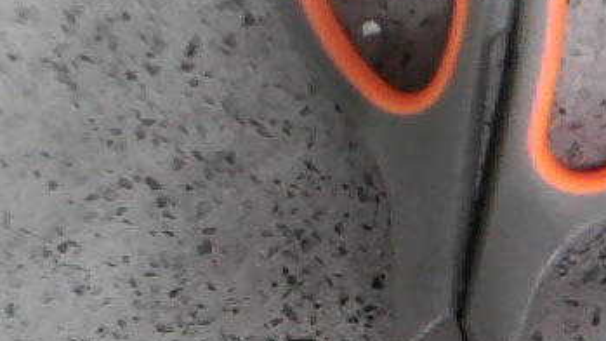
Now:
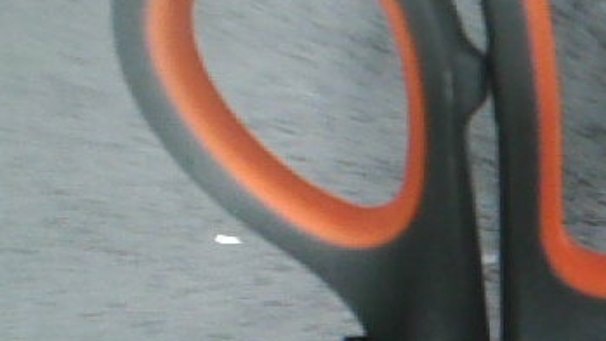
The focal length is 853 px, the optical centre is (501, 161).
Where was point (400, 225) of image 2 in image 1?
moved
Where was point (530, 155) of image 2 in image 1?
moved
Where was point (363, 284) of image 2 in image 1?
moved
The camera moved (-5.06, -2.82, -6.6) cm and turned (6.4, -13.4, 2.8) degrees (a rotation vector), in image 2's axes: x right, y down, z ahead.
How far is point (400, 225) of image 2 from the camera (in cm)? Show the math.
In image 1: it moved, so can't triangulate
Estimated depth: about 10.8 cm
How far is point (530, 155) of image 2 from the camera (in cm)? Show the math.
In image 1: it moved, so can't triangulate
Estimated depth: about 10.7 cm
